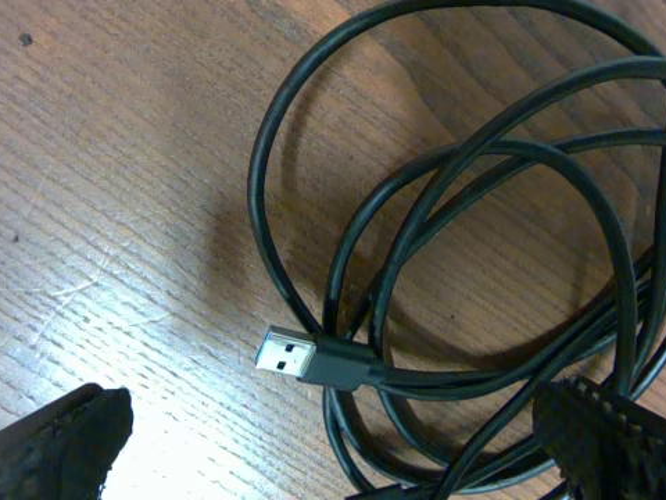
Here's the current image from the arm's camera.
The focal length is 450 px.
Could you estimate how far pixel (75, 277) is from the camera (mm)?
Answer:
It's 138 millimeters away.
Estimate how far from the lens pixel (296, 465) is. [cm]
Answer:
Pixel (296, 465) sits about 15.2 centimeters away.
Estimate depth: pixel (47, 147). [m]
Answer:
0.134 meters or so.
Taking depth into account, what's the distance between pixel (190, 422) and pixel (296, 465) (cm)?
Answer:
3.8 centimeters
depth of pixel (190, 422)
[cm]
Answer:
Pixel (190, 422) sits about 14.6 centimeters away.
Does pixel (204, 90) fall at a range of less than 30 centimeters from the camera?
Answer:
yes
